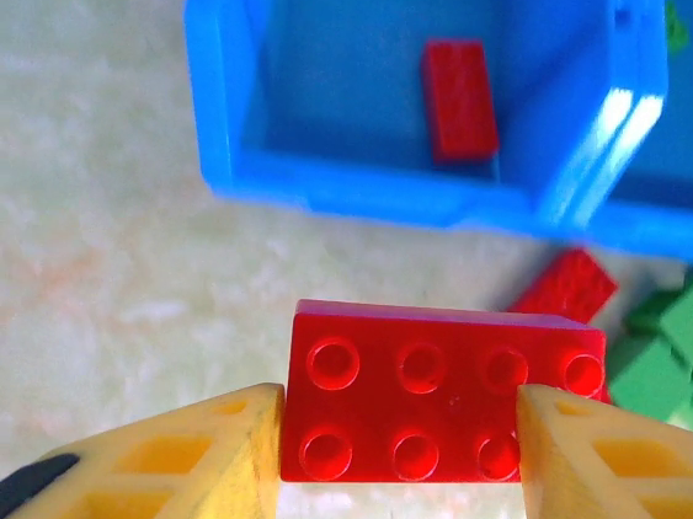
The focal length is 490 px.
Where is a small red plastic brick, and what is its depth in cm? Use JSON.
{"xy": [403, 392], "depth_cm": 8.9}
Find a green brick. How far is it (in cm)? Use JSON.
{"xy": [677, 314], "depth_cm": 24.2}
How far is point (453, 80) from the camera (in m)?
0.26
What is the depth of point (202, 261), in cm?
23.9
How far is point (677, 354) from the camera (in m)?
0.24
